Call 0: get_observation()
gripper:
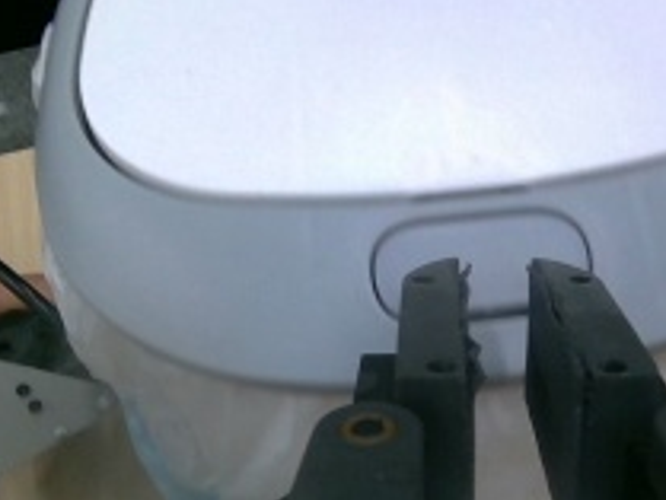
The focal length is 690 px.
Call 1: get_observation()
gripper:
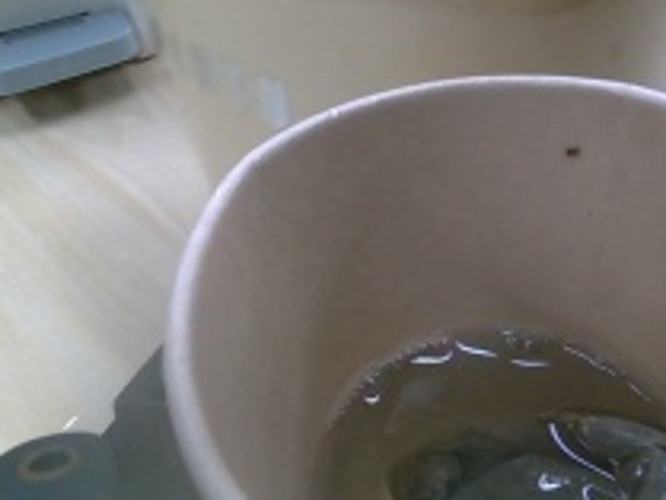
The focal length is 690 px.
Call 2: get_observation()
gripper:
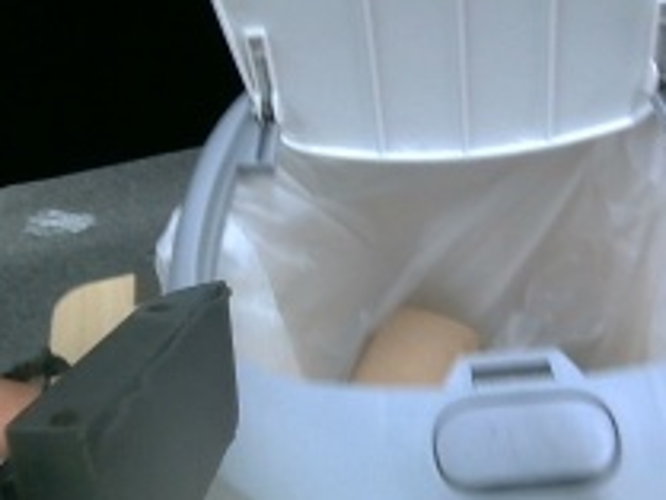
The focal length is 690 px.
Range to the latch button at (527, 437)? The depth of the latch button at (527, 437) is 15.0 cm.
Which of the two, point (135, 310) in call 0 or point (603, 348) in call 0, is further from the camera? Out of point (135, 310) in call 0 and point (603, 348) in call 0, the one further from the camera is point (135, 310) in call 0.
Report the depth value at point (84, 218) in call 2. Point (84, 218) in call 2 sits 170.7 cm from the camera.
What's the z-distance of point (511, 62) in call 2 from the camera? The camera sees point (511, 62) in call 2 at a depth of 25.2 cm.
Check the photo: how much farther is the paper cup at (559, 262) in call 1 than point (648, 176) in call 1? Subtracting the depth of point (648, 176) in call 1 from that of the paper cup at (559, 262) in call 1 gives 2.9 cm.
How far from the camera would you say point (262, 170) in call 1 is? By my estimate, point (262, 170) in call 1 is 8.9 cm from the camera.
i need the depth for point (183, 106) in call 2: The camera sees point (183, 106) in call 2 at a depth of 155.4 cm.
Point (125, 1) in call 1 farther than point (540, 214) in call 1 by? Point (125, 1) in call 1 sits deeper in the scene than point (540, 214) in call 1, by 23.0 cm.
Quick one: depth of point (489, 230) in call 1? Point (489, 230) in call 1 is at a depth of 12.3 cm.
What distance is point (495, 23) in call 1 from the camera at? The camera sees point (495, 23) in call 1 at a depth of 11.3 cm.
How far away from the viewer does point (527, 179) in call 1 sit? The depth of point (527, 179) in call 1 is 11.2 cm.
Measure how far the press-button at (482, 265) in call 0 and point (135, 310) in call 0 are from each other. The press-button at (482, 265) in call 0 and point (135, 310) in call 0 are 6.7 cm apart.
